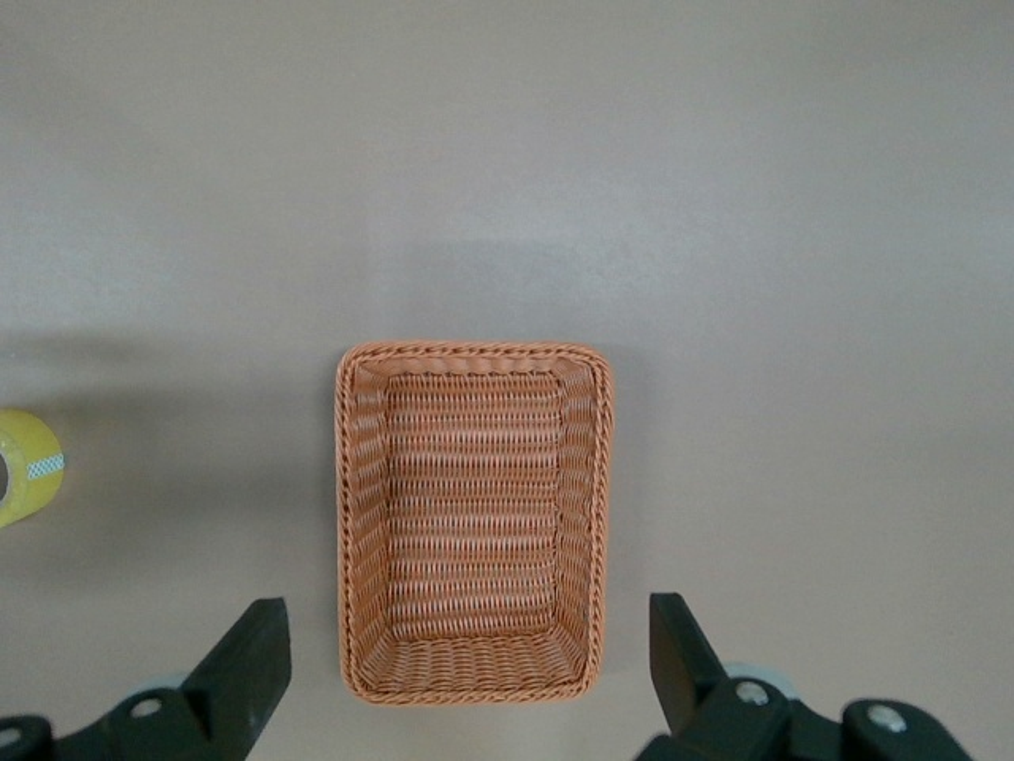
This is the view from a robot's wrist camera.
* **width of the basket in scene (millimeters):** 239
* **lens-to-tape distance (millimeters):** 545
* **length (the basket) (millimeters):** 335
* **depth to the basket (millimeters):** 594
